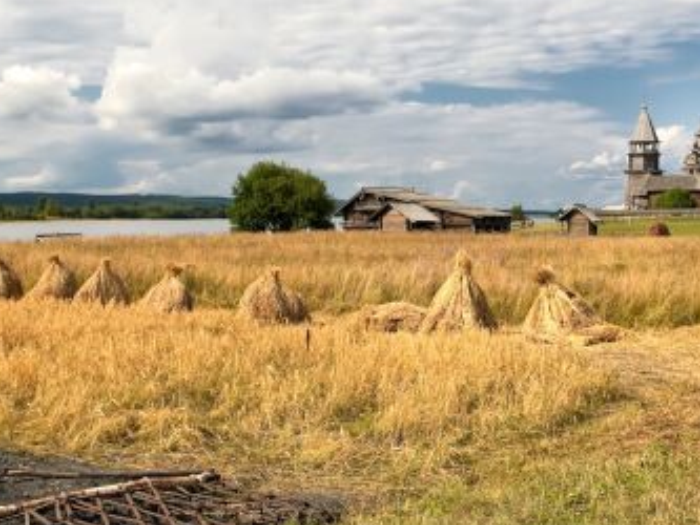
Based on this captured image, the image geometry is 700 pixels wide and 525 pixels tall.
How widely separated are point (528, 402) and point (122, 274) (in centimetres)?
1905

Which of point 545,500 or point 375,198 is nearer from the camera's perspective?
point 545,500

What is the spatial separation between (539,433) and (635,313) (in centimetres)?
1173

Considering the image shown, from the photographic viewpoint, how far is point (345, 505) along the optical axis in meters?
8.39

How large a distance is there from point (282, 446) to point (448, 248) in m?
25.4

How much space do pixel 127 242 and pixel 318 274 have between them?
18289mm

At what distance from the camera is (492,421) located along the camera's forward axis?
10997 millimetres

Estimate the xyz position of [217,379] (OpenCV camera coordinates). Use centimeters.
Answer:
(-179, 157, 1256)

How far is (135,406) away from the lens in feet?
38.2

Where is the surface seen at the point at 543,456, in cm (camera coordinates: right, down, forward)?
(205, 206, 996)

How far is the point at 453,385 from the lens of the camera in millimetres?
11776

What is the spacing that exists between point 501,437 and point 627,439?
137cm

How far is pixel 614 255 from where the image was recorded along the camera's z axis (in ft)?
104

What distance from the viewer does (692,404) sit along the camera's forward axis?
474 inches

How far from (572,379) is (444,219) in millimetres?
55653

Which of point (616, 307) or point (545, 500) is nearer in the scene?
point (545, 500)

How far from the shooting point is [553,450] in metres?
10.2

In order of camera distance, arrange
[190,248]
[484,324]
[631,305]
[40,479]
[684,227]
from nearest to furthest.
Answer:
[40,479] < [484,324] < [631,305] < [190,248] < [684,227]

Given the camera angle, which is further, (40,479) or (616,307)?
(616,307)

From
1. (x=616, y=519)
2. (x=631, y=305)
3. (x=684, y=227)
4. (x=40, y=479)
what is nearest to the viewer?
(x=616, y=519)

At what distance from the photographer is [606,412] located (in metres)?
12.2

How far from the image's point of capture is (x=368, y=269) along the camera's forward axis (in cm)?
2567

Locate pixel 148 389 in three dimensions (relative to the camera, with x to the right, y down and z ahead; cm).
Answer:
(-258, 162, 1189)
